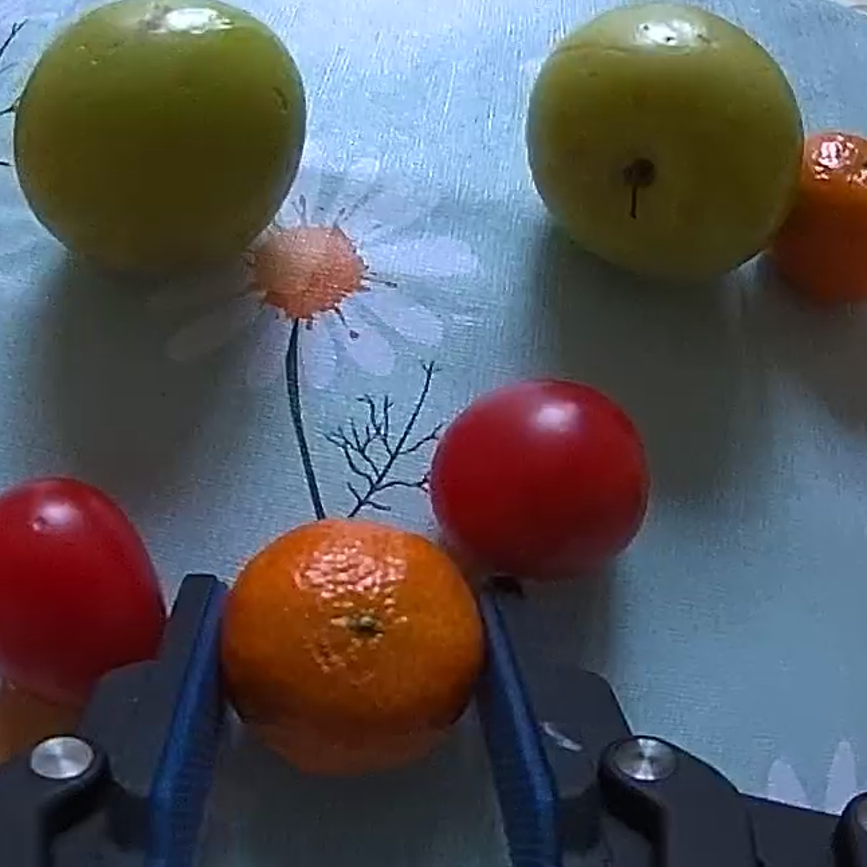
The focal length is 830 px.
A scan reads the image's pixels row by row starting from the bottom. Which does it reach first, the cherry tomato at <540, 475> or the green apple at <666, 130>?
the cherry tomato
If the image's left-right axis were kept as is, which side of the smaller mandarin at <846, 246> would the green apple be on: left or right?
left
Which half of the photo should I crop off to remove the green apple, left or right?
right
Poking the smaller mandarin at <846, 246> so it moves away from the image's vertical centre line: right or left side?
left
